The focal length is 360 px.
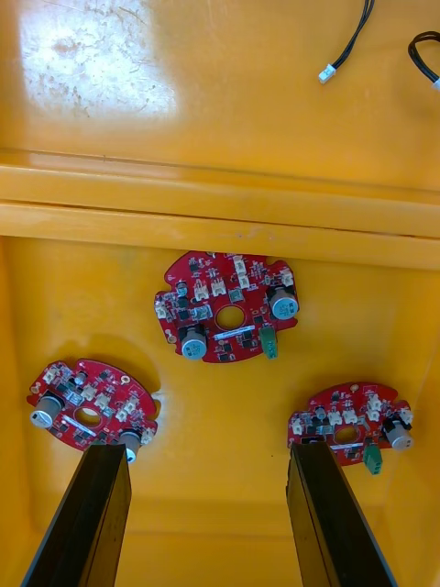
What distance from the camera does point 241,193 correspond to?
0.522ft

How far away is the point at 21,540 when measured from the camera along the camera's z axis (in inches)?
11.62

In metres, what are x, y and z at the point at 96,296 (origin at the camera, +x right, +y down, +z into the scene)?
(-0.076, 0.008, 0.239)

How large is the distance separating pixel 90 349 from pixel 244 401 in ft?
0.39

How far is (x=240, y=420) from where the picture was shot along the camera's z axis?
27.6cm

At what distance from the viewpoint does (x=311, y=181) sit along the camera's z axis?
219mm

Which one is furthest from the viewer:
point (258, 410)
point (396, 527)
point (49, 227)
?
point (396, 527)

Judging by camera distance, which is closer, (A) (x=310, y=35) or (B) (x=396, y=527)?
(A) (x=310, y=35)

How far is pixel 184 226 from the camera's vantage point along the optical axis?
16.3 centimetres

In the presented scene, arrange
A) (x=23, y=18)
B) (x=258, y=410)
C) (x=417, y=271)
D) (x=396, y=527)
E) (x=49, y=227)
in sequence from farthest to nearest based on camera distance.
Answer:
(x=396, y=527) → (x=258, y=410) → (x=417, y=271) → (x=23, y=18) → (x=49, y=227)

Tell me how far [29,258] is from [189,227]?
0.12m

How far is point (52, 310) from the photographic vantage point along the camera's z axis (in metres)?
0.24

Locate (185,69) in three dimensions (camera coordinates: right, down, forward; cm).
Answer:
(-1.4, -12.0, 19.9)

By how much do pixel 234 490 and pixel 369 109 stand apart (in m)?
0.30

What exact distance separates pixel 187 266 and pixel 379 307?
13.7 centimetres

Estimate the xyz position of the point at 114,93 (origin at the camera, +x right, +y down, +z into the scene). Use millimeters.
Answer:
(-55, -108, 201)

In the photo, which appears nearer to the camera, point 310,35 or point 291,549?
point 310,35

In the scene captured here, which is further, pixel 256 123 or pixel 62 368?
pixel 62 368

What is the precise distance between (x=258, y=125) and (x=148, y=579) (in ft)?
1.17

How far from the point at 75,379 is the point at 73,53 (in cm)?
19.8

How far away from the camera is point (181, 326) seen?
240mm

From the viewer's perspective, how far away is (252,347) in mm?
252

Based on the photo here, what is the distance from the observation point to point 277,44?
0.643 ft
